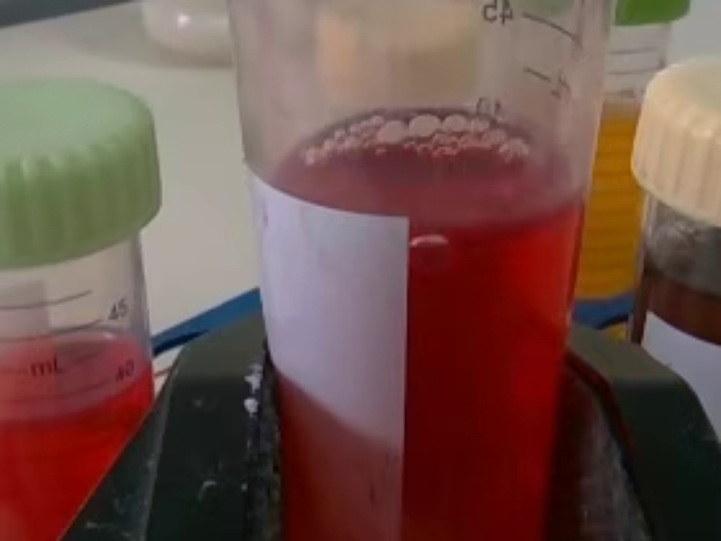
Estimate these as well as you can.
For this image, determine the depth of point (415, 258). 2.6 in
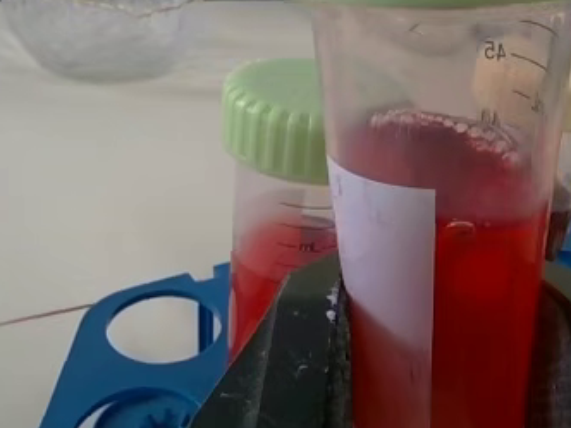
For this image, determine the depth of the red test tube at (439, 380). 3.0 in
